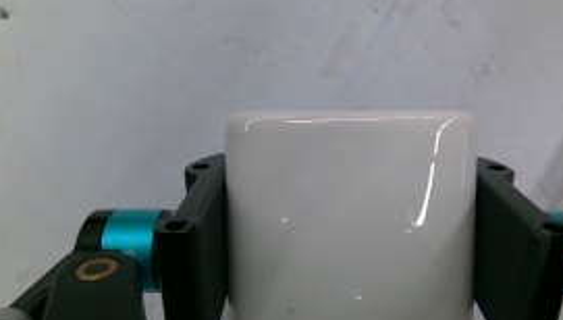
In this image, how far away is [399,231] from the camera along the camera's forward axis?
0.233 ft

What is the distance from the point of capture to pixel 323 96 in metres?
0.15

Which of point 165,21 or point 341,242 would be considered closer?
point 341,242

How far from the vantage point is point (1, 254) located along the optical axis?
0.508ft

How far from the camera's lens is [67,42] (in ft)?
0.52

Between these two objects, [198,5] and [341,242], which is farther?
[198,5]

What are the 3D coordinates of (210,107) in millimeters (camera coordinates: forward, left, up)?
(155, 24, 18)

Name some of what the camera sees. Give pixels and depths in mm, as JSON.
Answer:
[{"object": "white mat", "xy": [69, 59], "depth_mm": 159}]

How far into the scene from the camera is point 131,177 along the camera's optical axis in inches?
6.08

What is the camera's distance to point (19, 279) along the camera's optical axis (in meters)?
0.15

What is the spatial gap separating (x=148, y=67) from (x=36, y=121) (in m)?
0.04

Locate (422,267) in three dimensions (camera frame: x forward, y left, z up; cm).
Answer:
(7.1, -2.3, -1.7)

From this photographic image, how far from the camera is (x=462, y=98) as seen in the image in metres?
0.15

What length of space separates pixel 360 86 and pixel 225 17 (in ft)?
0.17

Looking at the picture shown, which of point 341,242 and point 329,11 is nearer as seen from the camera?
point 341,242

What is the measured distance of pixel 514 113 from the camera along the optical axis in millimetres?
149

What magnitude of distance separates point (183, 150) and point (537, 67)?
12.3cm
